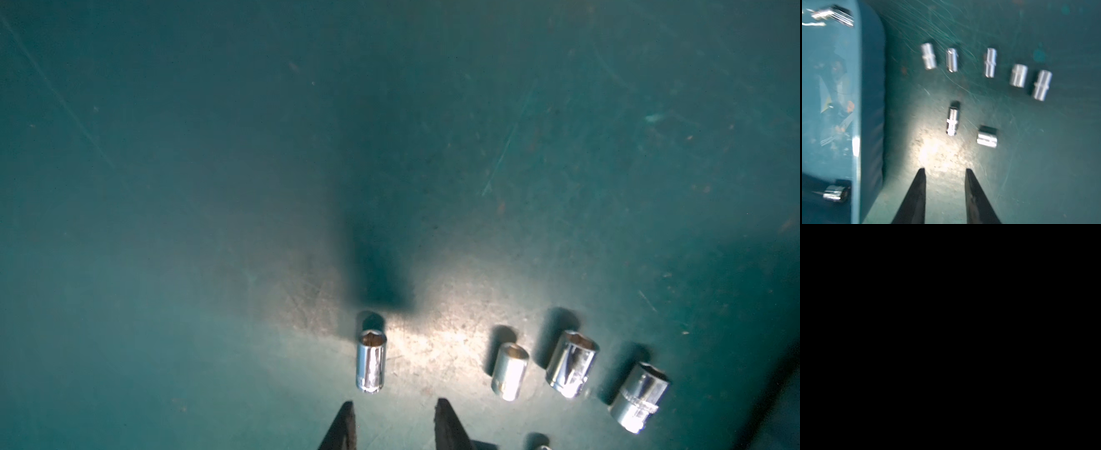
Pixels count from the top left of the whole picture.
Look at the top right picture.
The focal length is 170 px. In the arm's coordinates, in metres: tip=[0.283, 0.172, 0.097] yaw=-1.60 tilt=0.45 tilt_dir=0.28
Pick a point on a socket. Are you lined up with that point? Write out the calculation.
Socket: at (835, 193)
Spot straight below the gripper: (952, 136)
Offset right in the picture ≈ -0.137 m
Offset up in the picture ≈ -0.068 m
Picture right, in the arm's axes = (cos(yaw), sin(yaw)) = (cos(-1.60), sin(-1.60)) = (-0.029, -1.000)
Picture up, in the arm's axes = (-sin(yaw), cos(yaw)) = (1.000, -0.029)
Move = offset right × picture right + offset up × picture up = -0.137 × (-0.029, -1.000) + (-0.068) × (1.000, -0.029) = (-0.064, 0.139) m
Goal = tip + move = (0.283, 0.172) + (-0.064, 0.139) = (0.219, 0.311) m
Length of the move = √((-0.064)² + 0.139²) = 0.153 m
Lined up (within 0.02 m)? 0.153 ≥ 0.02, so no
